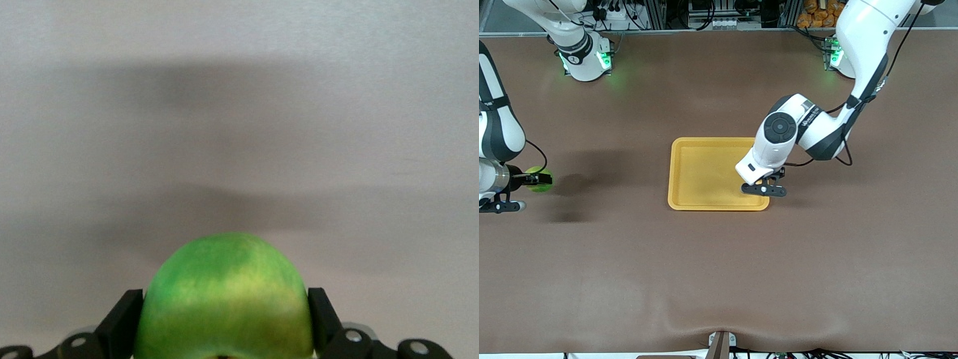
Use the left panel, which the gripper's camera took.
In this picture, how far from the camera is pixel (329, 136)? Measure in cm. Round it.

Approximately 22 cm

How far does the apple at (224, 286) lie from the point of view of this shot? Measure in cm. Round it.

Approximately 12 cm

what is distance between pixel (386, 246) and the apple at (224, 286)
Measure in cm. Round it.

Approximately 18 cm

